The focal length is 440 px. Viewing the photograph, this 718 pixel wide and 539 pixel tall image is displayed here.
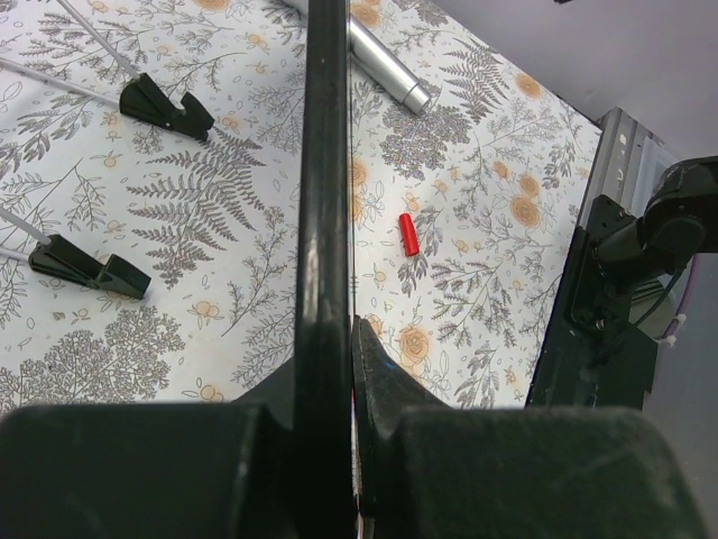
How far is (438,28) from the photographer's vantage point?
1.862 ft

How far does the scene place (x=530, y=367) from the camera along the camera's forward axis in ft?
1.314

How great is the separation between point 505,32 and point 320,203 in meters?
0.687

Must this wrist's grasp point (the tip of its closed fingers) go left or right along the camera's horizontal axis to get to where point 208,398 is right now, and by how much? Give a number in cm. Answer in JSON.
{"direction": "left", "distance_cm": 9.5}

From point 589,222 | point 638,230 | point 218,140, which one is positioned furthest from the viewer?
point 589,222

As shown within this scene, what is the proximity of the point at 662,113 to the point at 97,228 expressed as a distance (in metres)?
0.726

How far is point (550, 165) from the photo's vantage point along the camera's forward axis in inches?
21.01

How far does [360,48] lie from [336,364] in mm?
466

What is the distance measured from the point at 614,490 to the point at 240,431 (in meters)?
0.026

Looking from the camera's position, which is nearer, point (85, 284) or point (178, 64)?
point (85, 284)

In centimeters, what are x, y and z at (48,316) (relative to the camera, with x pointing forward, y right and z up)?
(28.3, -19.6, -2.8)

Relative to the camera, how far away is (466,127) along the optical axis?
1.663 feet

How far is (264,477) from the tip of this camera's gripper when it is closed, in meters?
0.112

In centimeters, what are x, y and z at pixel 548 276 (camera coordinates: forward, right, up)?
(45.6, 20.6, -0.3)

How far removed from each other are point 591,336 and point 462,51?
0.386 m

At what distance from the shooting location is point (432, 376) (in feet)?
1.189

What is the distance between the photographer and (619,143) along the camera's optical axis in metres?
0.612

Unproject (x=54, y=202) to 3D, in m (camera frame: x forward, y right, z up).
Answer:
(0.313, -0.213, 0.051)

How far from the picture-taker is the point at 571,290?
18.00 inches

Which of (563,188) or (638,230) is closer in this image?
(638,230)

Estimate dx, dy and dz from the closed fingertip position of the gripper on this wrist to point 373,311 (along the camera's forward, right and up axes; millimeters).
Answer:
(219, 20, -14)

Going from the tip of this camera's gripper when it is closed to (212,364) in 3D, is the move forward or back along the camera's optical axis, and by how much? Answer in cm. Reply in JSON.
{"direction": "forward", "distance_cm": 15.8}

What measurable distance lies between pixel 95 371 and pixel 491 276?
0.341m

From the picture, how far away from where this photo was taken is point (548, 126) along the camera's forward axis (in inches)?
22.28

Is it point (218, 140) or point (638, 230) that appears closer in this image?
point (218, 140)

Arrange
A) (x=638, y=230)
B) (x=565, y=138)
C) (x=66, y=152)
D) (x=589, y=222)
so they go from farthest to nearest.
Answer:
(x=565, y=138), (x=589, y=222), (x=638, y=230), (x=66, y=152)

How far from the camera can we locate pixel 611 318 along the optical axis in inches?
17.79
